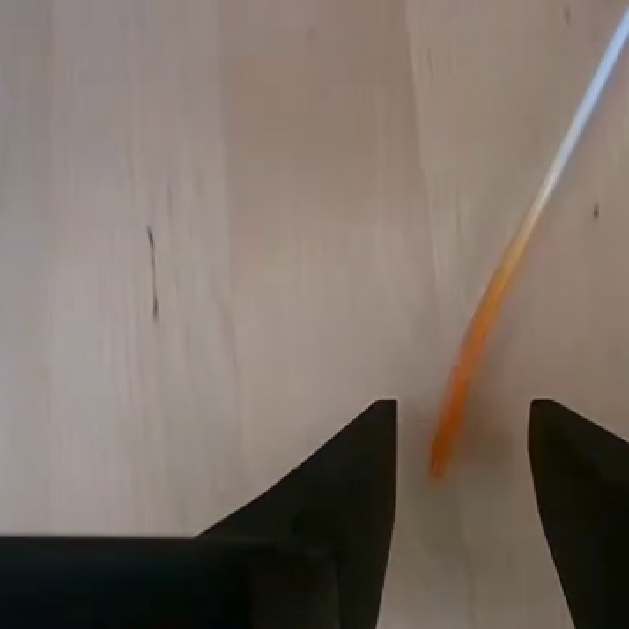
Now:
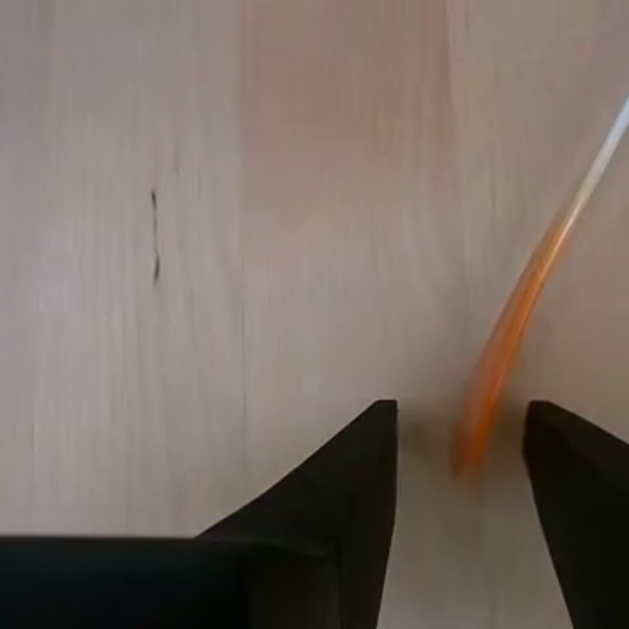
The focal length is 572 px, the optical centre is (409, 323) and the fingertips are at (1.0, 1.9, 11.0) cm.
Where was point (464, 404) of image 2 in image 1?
[442, 403]
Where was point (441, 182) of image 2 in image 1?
[410, 205]
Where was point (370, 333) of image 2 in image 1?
[350, 344]
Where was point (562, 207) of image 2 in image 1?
[521, 218]
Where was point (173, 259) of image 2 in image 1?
[170, 291]
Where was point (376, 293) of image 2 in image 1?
[353, 307]
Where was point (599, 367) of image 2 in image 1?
[563, 365]
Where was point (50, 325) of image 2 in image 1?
[61, 355]
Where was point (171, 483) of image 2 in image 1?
[174, 492]
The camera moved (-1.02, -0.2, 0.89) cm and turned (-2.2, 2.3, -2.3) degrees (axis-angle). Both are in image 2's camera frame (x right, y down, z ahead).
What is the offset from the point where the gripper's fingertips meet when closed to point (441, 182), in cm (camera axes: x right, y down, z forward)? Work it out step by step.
Same point in image 1: (410, 205)
Lens distortion: small
Without the rotation = (410, 205) rotated by (2.2, -2.3, 2.3) degrees = (392, 182)
Disparity in x = 392 - 441 = -49 px
Pixels from centre = 392 - 409 = -17 px
Depth = (focal length · move right - pixels from centre · move ahead) / disparity = (572 · (-1.02) - (-17) · 0.89) / (-49) = (-583.44 - (-15.13)) / (-49) = -568.31 / (-49) = 11.6 cm
Right of the camera = (x - centre x) · depth / focal length = (441 - 409) · 11.6 / 572 = 0.6 cm
Down from the camera = (y - centre y) · depth / focal length = (182 - 323) · 11.6 / 572 = -2.9 cm
From the fingertips = (right, down, depth) - fingertips = (0.6, -2.9, 11.6) - (1.0, 1.9, 11.0) = (-0.4, -4.8, 0.6) cm
If I closed now, would that point be between the fingertips? no
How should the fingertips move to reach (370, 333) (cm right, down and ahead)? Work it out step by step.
Same point in image 1: (350, 344)
Lens distortion: small
Without the rotation = (350, 344) rotated by (2.2, -2.3, 2.3) degrees = (326, 319)
Disparity in x = 326 - 370 = -44 px
Pixels from centre = 326 - 409 = -83 px
Depth = (focal length · move right - pixels from centre · move ahead) / disparity = (572 · (-1.02) - (-83) · 0.89) / (-44) = (-583.44 - (-73.87)) / (-44) = -509.57 / (-44) = 11.6 cm
Right of the camera = (x - centre x) · depth / focal length = (370 - 409) · 11.6 / 572 = -0.8 cm
Down from the camera = (y - centre y) · depth / focal length = (333 - 323) · 11.6 / 572 = 0.2 cm
From the fingertips = (right, down, depth) - fingertips = (-0.8, 0.2, 11.6) - (1.0, 1.9, 11.0) = (-1.8, -1.7, 0.6) cm
If I closed now, would that point be between the fingertips? maybe
